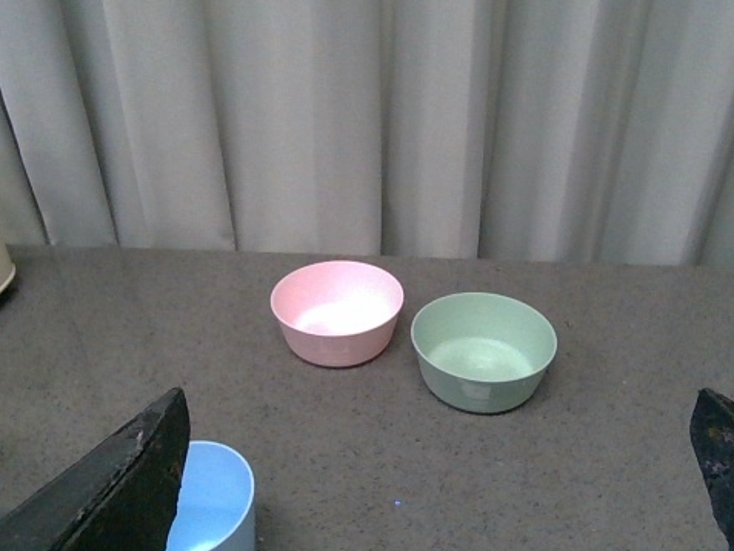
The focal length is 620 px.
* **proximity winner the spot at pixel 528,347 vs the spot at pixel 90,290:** the spot at pixel 528,347
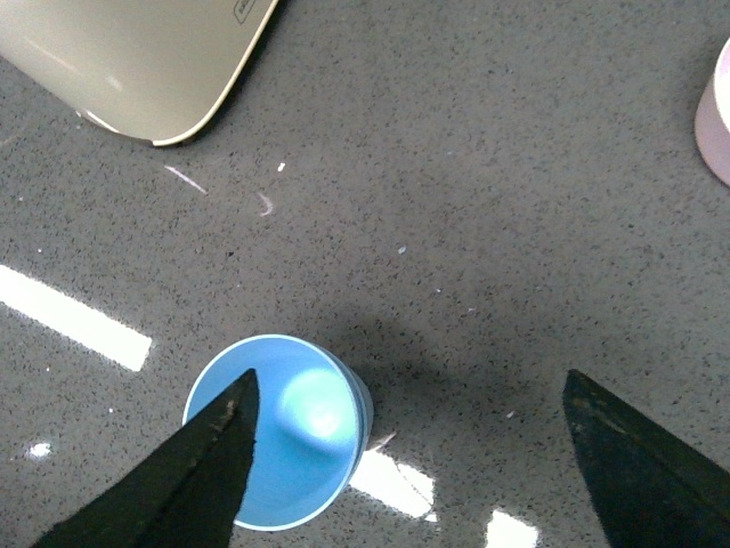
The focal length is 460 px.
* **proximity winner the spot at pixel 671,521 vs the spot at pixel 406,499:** the spot at pixel 671,521
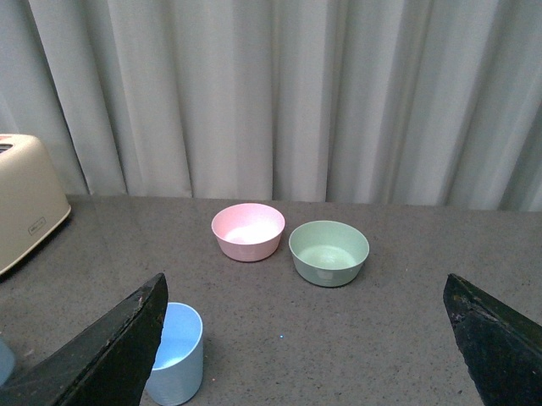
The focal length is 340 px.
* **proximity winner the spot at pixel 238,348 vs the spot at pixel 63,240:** the spot at pixel 238,348
